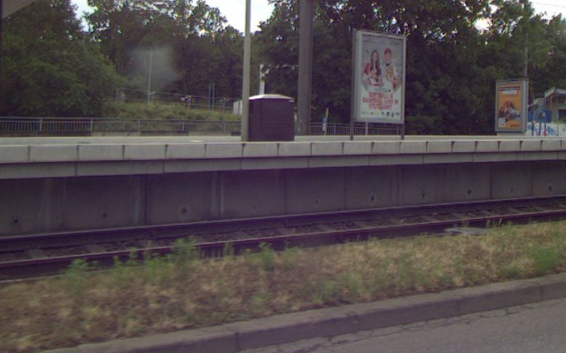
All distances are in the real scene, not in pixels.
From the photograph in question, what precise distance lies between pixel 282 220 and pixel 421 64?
3370cm

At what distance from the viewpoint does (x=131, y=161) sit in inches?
364

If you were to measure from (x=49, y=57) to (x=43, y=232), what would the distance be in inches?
1782

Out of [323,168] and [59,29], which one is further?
[59,29]

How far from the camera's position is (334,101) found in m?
42.3

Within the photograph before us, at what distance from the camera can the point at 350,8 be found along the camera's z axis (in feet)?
141

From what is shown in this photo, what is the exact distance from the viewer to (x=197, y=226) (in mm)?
9082

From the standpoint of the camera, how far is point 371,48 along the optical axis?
1502cm

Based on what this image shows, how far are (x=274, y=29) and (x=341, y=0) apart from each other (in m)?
7.82

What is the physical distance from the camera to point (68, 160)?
8776 millimetres

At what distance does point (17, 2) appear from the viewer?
1150cm

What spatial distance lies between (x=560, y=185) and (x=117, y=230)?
34.3ft

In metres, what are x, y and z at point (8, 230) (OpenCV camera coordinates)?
(-3.51, 0.66, 8.98)

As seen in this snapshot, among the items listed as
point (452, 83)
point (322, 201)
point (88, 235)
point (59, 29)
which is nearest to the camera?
point (88, 235)

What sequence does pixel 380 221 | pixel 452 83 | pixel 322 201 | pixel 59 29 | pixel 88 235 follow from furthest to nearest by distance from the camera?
pixel 59 29, pixel 452 83, pixel 322 201, pixel 380 221, pixel 88 235

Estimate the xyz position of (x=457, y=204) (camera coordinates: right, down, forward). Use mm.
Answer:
(2820, 415, 11579)

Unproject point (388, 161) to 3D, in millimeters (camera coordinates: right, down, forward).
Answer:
(1850, -277, 12550)

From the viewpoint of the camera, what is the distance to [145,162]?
9373 mm

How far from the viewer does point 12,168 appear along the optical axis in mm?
8419

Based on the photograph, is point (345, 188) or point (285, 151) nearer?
point (285, 151)

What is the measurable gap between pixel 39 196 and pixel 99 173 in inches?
34.0

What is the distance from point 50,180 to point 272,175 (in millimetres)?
3489
